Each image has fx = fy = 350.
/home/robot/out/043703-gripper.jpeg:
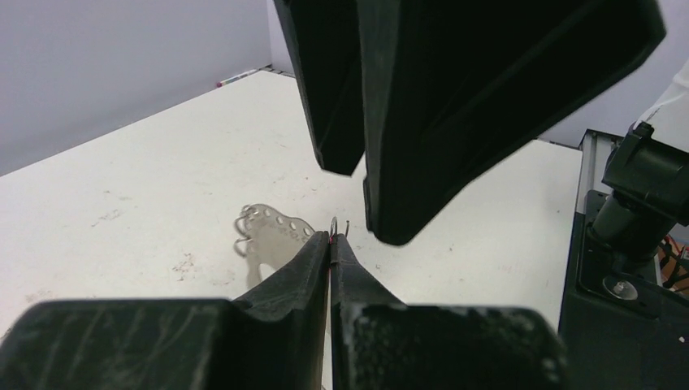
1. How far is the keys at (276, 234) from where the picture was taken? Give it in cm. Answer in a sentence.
The estimated depth of the keys at (276, 234) from the camera is 41.0 centimeters.
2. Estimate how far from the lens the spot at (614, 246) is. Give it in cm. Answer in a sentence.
The camera is separated from the spot at (614, 246) by 38.5 centimeters.
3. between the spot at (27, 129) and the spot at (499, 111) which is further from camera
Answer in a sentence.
Ranking the spot at (27, 129) and the spot at (499, 111) by depth, the farther comes out as the spot at (27, 129).
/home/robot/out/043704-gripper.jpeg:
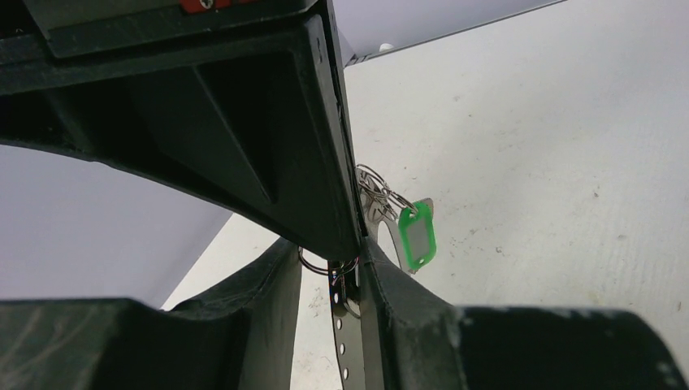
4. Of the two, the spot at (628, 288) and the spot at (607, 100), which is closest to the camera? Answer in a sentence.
The nearer to the camera, of the spot at (628, 288) and the spot at (607, 100), is the spot at (628, 288).
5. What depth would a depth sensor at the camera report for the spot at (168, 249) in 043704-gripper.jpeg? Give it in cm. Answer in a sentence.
Along the camera's viewing axis, the spot at (168, 249) in 043704-gripper.jpeg is 66.6 centimeters out.
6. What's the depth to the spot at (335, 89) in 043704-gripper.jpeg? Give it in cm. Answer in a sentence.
Looking through the camera, the spot at (335, 89) in 043704-gripper.jpeg is about 10.1 centimeters away.
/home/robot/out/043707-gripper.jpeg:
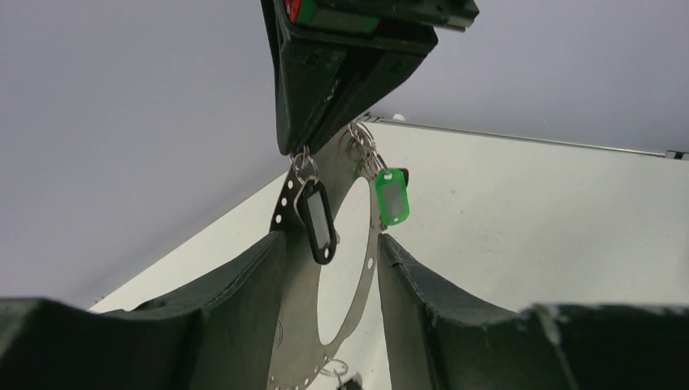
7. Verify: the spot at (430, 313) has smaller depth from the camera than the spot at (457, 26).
yes
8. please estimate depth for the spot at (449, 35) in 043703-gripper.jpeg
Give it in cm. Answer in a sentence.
The spot at (449, 35) in 043703-gripper.jpeg appears at a camera distance of 7.0 centimeters.
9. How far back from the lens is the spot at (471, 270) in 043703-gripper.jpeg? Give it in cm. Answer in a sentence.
In camera coordinates, the spot at (471, 270) in 043703-gripper.jpeg has a depth of 37.9 centimeters.
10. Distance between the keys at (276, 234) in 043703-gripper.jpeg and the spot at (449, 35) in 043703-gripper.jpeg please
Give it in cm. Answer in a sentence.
The actual distance between the keys at (276, 234) in 043703-gripper.jpeg and the spot at (449, 35) in 043703-gripper.jpeg is close to 36.1 centimeters.
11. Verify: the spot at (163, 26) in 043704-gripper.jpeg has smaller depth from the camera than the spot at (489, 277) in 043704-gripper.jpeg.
yes
